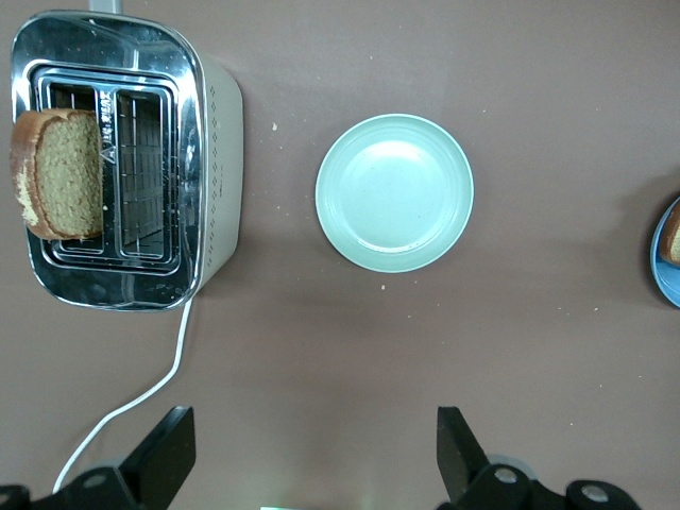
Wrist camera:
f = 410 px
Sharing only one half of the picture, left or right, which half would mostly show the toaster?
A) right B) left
B)
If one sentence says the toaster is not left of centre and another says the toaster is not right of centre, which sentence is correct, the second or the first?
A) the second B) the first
A)
